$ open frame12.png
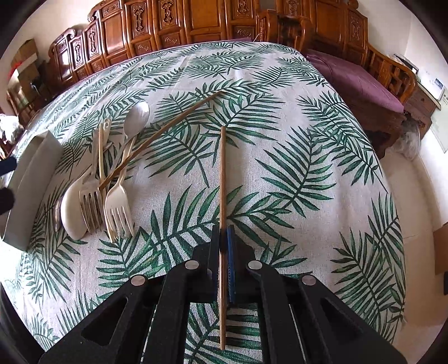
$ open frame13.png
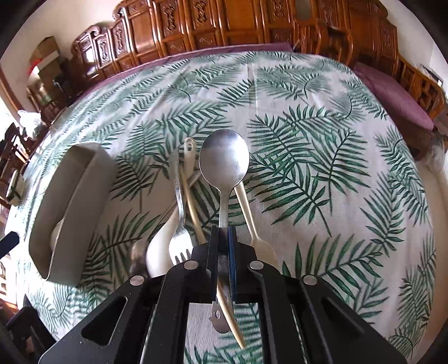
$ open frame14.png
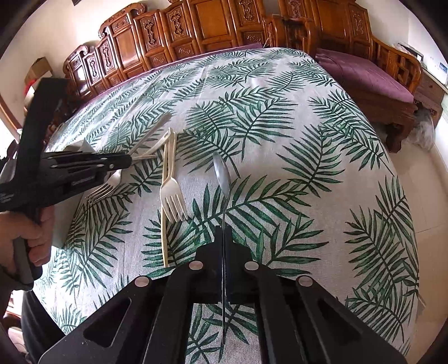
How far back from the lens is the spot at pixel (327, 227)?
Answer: ~0.137 m
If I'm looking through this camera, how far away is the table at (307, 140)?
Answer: ~0.193 m
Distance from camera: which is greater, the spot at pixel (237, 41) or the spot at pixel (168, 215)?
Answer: the spot at pixel (237, 41)
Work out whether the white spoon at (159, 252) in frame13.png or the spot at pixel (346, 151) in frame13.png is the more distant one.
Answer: the spot at pixel (346, 151) in frame13.png
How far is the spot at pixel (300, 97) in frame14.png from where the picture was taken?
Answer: ~0.246 m
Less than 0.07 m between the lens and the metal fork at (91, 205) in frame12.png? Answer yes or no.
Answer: no
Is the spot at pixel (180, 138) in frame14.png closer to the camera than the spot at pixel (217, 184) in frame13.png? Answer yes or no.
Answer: no
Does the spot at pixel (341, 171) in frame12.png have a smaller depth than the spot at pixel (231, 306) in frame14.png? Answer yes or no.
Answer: no
